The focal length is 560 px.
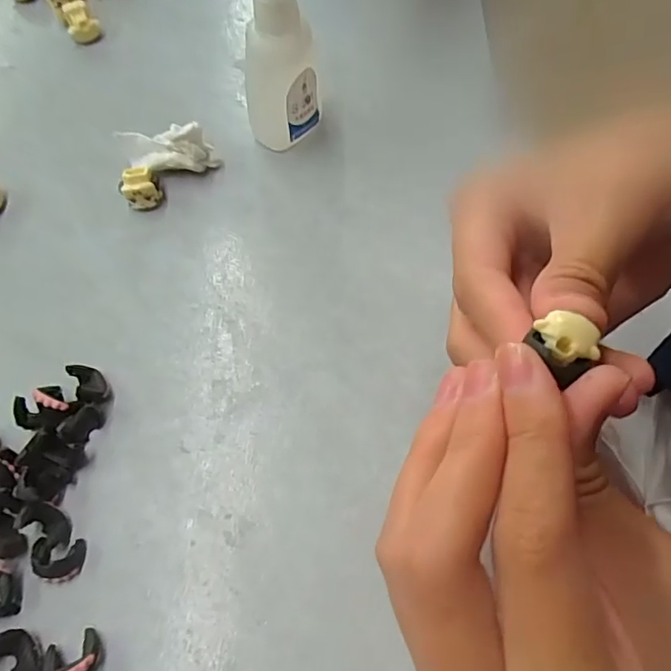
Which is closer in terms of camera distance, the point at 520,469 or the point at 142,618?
the point at 520,469

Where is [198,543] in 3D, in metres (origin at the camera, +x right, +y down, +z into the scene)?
(-0.046, 0.070, 0.183)

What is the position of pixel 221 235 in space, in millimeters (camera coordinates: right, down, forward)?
(-48, -42, 240)

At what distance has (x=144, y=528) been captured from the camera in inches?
7.30

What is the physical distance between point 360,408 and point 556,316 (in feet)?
0.31

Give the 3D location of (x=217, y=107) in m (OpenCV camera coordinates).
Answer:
(-0.056, -0.109, 0.273)

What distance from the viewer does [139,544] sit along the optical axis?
0.18 m

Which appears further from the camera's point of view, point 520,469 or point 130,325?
point 130,325

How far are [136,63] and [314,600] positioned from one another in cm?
26.4

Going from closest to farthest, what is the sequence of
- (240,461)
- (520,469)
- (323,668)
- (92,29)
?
1. (520,469)
2. (323,668)
3. (240,461)
4. (92,29)

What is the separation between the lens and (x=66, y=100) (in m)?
0.28

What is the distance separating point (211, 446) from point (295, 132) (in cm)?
14.5

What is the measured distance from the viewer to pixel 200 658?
0.549 ft

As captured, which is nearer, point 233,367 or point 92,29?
point 233,367

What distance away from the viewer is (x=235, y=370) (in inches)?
8.34

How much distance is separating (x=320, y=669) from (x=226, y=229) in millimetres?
171

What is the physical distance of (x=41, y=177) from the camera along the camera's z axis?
25.6 cm

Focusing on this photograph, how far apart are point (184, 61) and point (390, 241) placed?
14.8cm

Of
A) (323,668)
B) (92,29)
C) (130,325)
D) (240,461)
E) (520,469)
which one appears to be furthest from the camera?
(92,29)

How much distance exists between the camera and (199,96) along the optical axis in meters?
0.28

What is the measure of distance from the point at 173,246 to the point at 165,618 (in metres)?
0.14

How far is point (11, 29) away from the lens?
298 millimetres

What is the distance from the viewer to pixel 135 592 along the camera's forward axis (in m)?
0.18
